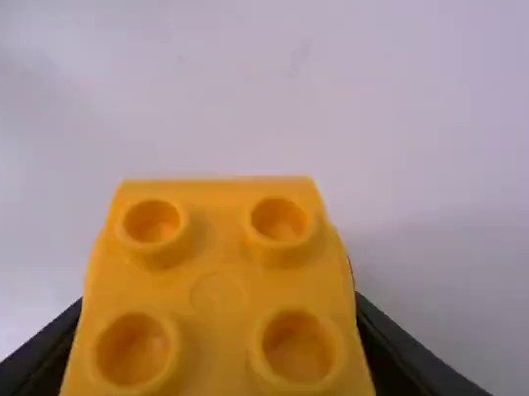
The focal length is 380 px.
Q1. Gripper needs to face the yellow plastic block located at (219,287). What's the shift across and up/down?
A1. left 0.0 in and up 1.1 in

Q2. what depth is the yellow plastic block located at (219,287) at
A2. about 2.5 in

